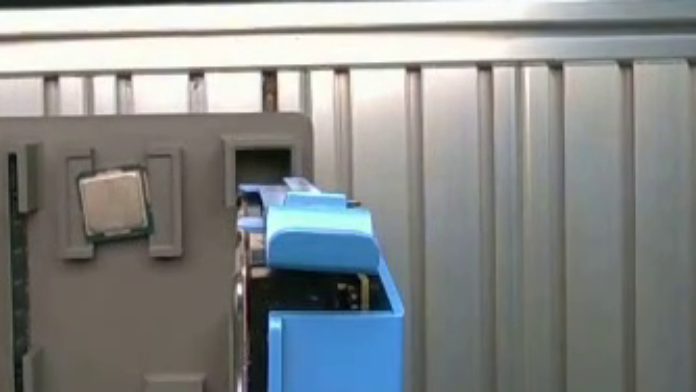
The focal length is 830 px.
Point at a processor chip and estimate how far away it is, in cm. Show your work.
Position in the image: (117, 213)
Edges: (110, 169), (119, 239)
Apparent span = sqrt((119 - 110)^2 + (239 - 169)^2) = 71 px
True span ≈ 3.7 cm
Distance from the camera = focal length * true span / apparent span = 830 * 3.7 / 71 = 43.3 cm
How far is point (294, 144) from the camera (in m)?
0.438
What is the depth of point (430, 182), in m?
0.458
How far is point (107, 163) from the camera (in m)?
0.439
